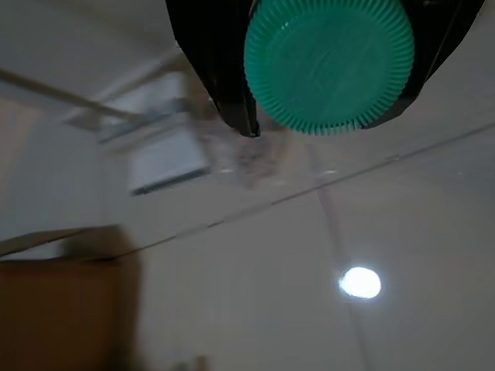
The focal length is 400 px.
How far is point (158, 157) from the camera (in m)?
0.876
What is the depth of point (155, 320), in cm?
84.1
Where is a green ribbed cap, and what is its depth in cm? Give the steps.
Position in the image: (329, 57)
Edges: (245, 43), (413, 43)
Size in pixels = 413 − 245 = 168 px
Physical size ≈ 2.9 cm
Distance = focal length × physical size ÷ size in pixels = 400 × 2.9 ÷ 168 = 6.9 cm
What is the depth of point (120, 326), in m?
0.879
